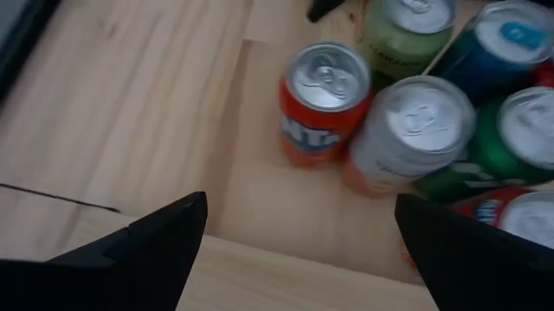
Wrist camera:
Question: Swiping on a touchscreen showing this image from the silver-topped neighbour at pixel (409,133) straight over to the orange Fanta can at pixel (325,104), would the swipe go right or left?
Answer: left

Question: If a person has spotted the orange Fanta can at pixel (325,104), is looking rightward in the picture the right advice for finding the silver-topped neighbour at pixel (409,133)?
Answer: yes

